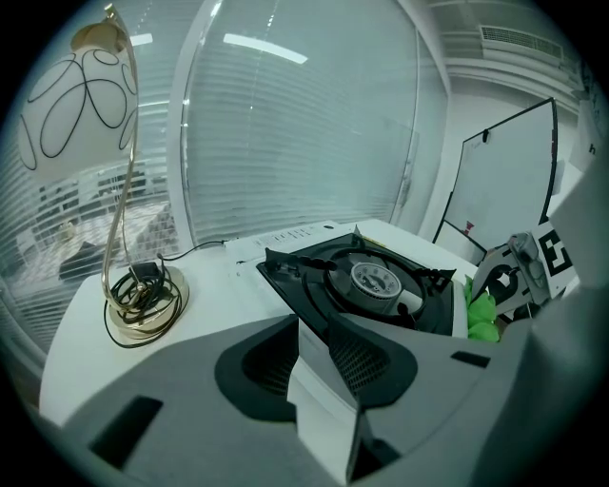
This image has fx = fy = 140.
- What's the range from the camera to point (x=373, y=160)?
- 58.2 centimetres
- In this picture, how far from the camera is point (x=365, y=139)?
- 50.1 centimetres
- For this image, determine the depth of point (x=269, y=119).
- 30.3 centimetres
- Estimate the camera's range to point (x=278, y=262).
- 16.2 centimetres
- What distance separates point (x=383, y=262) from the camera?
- 21.2 centimetres
